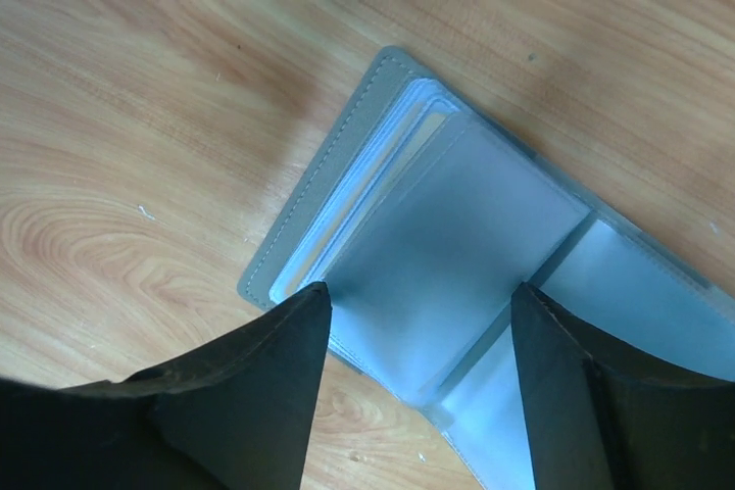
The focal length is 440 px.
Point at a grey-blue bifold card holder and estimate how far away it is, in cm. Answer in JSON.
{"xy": [433, 216], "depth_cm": 14.2}
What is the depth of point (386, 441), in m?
0.18
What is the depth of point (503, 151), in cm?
13.7
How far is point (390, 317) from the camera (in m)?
0.15
